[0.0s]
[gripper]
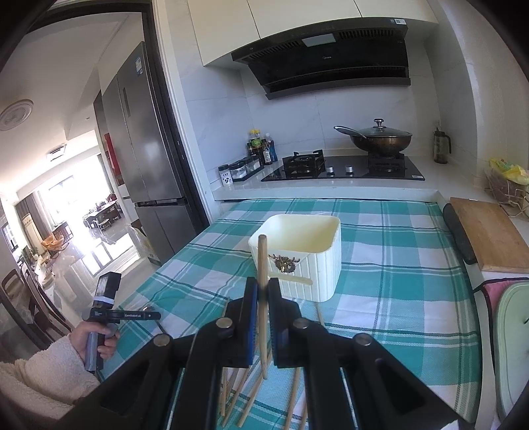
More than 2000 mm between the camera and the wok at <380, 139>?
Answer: nope
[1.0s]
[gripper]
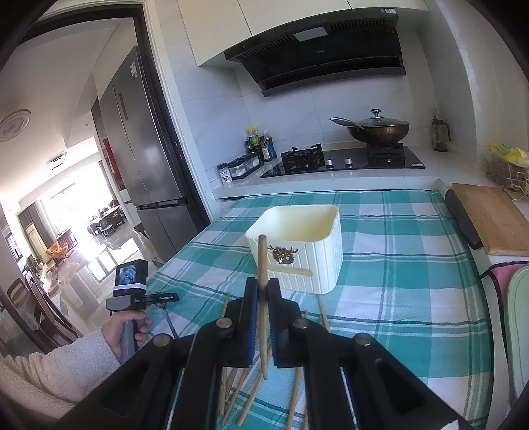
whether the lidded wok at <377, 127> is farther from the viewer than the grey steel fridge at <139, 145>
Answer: nope
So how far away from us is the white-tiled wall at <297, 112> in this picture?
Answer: Roughly 1134 mm.
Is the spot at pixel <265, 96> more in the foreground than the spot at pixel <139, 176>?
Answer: yep
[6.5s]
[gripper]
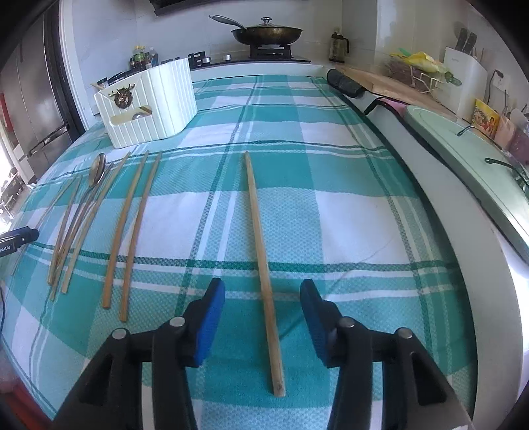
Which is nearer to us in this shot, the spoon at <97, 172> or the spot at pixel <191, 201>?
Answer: The spot at pixel <191, 201> sits closer.
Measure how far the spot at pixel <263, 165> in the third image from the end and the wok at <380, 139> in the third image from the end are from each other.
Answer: 784 mm or so.
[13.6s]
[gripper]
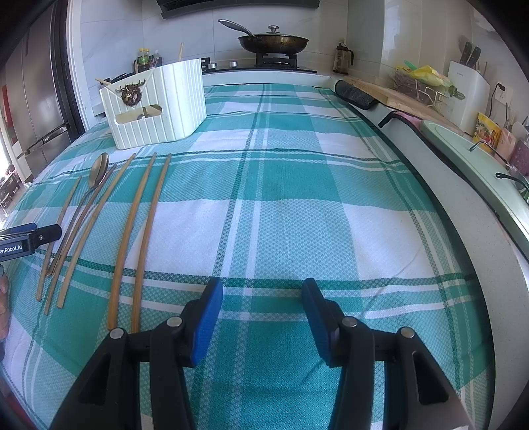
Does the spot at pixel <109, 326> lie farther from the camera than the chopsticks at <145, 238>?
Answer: nope
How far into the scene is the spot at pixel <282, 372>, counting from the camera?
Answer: I'd estimate 90 mm.
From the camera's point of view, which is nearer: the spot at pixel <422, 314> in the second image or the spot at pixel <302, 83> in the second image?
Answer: I'd say the spot at pixel <422, 314> in the second image.
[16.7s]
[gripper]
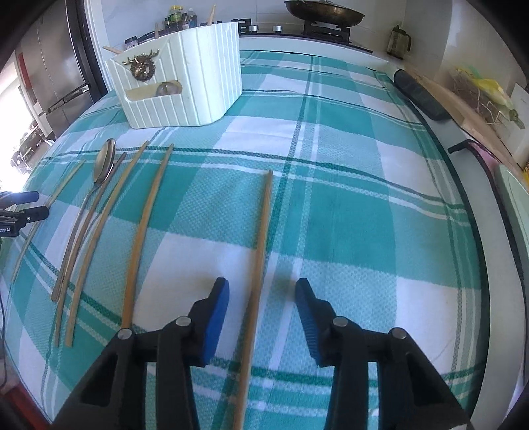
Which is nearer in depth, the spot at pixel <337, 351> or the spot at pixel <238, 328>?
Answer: It's the spot at pixel <337, 351>.
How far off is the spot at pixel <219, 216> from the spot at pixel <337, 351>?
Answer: It's about 121 mm.
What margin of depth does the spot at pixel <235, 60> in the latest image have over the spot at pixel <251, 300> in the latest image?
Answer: The spot at pixel <235, 60> in the latest image is farther by 80 mm.
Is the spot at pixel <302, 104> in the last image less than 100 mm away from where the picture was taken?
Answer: nope
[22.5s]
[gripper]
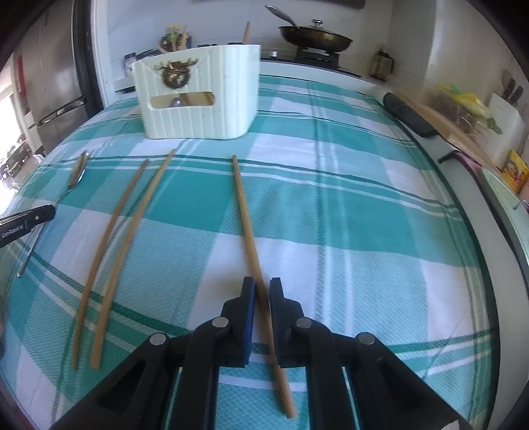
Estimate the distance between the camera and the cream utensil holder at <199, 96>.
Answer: I'd say 196 mm.
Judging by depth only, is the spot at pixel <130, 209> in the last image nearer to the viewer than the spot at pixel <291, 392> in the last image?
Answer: nope
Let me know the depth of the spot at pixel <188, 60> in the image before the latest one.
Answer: Approximately 143 mm.
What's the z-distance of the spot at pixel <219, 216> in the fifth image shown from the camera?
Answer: Around 152 mm.
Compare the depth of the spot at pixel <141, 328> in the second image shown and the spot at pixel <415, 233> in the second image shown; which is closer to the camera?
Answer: The closer one is the spot at pixel <141, 328> in the second image shown.
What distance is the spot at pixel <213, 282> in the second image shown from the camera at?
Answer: Roughly 483 mm from the viewpoint.
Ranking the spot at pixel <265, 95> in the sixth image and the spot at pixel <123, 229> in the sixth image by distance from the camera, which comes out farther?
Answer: The spot at pixel <265, 95> in the sixth image, I'd say.
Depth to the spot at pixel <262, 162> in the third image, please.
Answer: It's roughly 220 mm from the lens.
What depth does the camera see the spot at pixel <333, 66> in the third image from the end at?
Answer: It's roughly 874 mm from the lens.
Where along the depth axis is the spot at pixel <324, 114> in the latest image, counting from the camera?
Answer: It's 327 mm away.
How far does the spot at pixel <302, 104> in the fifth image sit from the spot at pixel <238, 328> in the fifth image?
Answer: Around 280 mm, point to point.
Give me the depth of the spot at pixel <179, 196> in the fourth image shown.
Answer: I'd say 187 mm.
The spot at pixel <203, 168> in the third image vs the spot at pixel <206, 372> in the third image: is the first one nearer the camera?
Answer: nope
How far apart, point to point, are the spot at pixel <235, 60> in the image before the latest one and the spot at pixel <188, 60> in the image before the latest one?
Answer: Somewhere around 91 mm.
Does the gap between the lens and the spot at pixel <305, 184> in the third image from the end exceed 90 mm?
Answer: yep
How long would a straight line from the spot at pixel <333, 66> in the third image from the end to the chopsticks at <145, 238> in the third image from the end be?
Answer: About 1332 mm apart.
